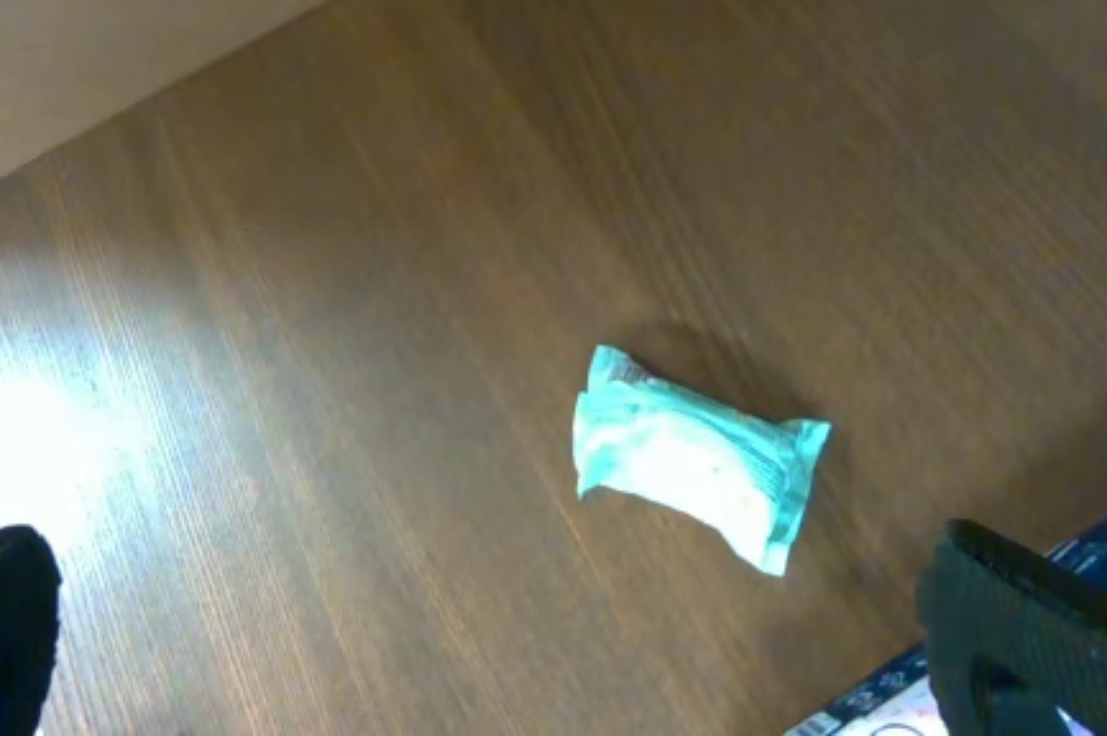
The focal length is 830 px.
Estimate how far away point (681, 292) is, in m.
0.455
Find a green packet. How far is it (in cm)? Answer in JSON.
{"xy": [668, 445], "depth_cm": 38.9}
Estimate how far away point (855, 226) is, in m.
0.457
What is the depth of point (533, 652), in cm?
40.1
